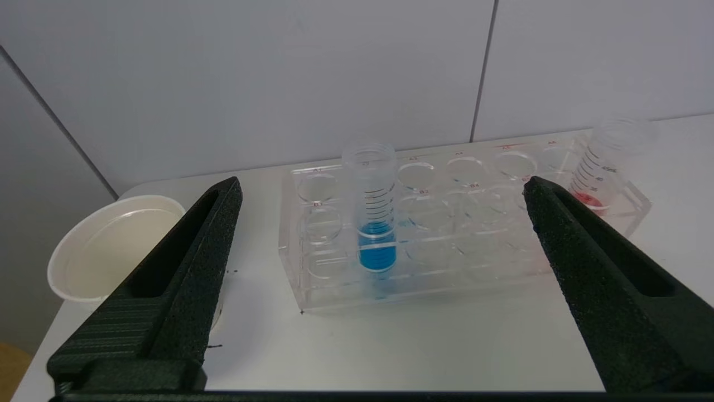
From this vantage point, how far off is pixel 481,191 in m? 0.330 meters
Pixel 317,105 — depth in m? 0.357 meters
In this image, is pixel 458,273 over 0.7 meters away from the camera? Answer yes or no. no
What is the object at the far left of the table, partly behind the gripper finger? A white cup or bowl
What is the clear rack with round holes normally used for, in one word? Holding
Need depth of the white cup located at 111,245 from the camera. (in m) 0.243 meters
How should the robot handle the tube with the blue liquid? Grip it gently and keep it upright so the liquid doesn't spill.
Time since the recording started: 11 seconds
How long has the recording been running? 11 seconds
